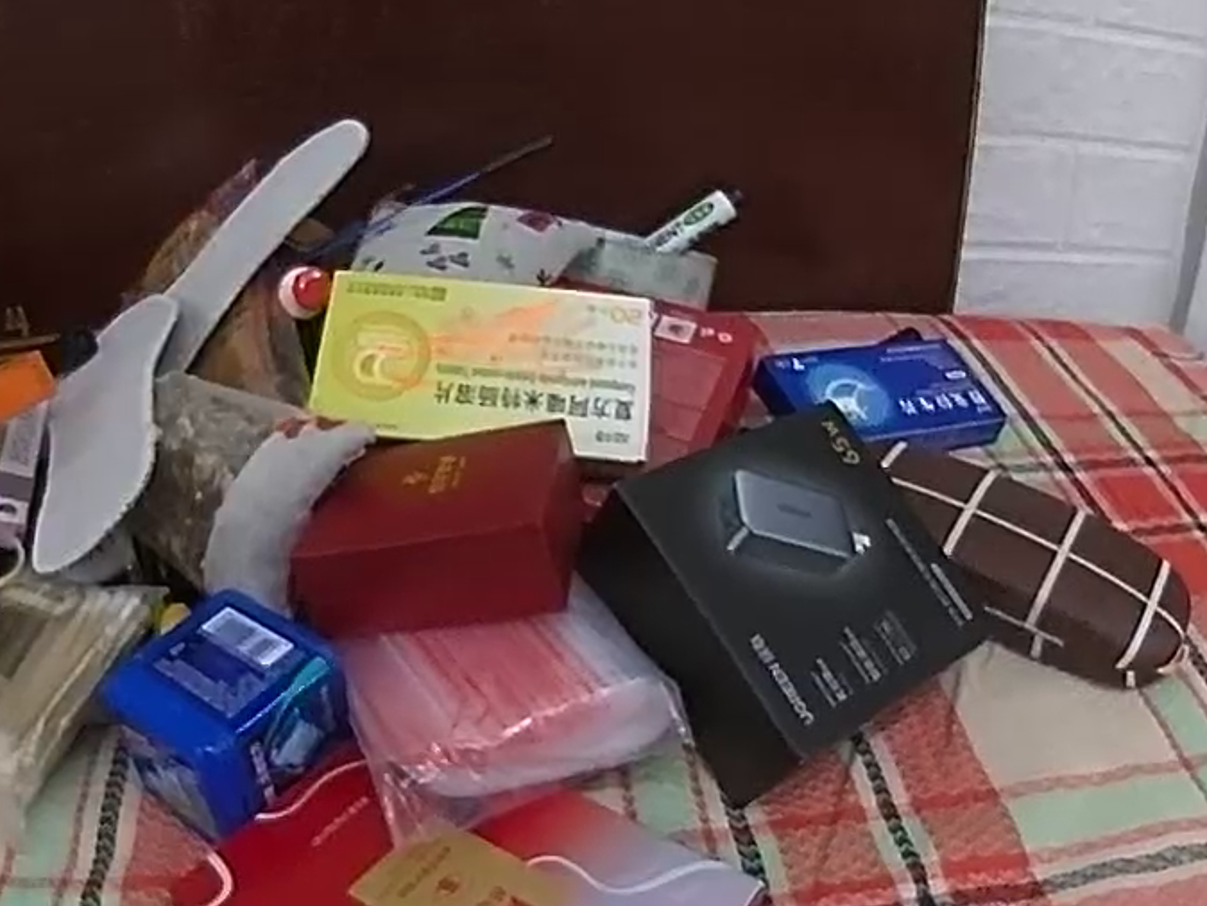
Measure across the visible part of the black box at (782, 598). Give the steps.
Physical span ≈ 9.7 cm
Opposite edges: (691, 457), (864, 723)
Span in the image = √((864 − 691)² + (723 − 457)²) = 317 px
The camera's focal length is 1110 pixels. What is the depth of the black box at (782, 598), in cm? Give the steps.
Depth = focal length × physical span / span in the image = 1110 × 9.7 / 317 = 34.0 cm
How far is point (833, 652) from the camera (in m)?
0.32
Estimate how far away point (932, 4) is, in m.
0.48
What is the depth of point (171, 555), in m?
0.38
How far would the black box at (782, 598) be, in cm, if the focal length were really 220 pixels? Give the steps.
Depth = focal length × physical span / span in the image = 220 × 9.7 / 317 = 6.7 cm
